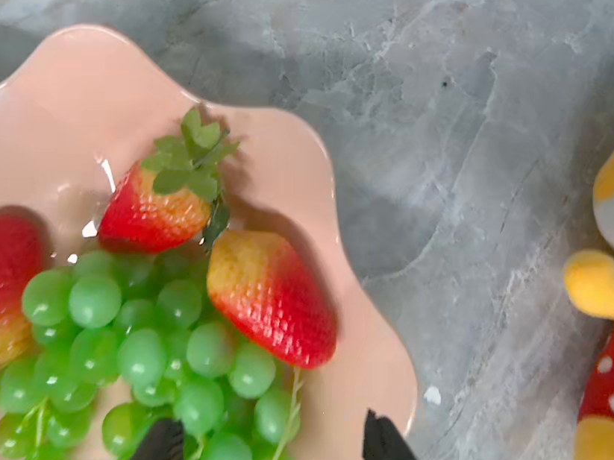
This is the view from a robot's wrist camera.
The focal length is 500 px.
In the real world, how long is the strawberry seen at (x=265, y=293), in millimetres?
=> Around 60 mm
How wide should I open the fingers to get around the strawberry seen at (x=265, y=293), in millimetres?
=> Around 33 mm
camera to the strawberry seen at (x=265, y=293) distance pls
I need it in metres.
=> Around 0.188 m
